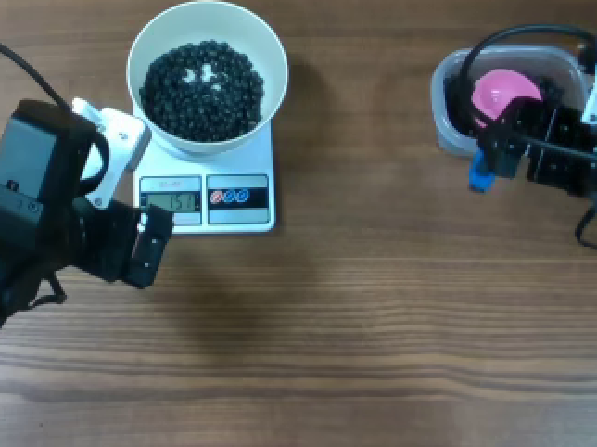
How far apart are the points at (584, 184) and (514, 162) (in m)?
0.058
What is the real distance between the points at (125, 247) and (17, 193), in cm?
13.6
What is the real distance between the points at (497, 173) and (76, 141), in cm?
36.6
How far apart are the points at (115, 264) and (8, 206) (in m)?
0.138
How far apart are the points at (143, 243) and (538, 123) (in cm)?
34.2
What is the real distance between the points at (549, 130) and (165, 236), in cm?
32.1
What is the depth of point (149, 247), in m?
0.680
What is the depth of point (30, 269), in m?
0.527
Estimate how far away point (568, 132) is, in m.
0.687
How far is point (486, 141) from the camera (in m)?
0.761
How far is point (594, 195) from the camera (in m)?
0.700
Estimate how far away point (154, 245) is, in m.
0.678
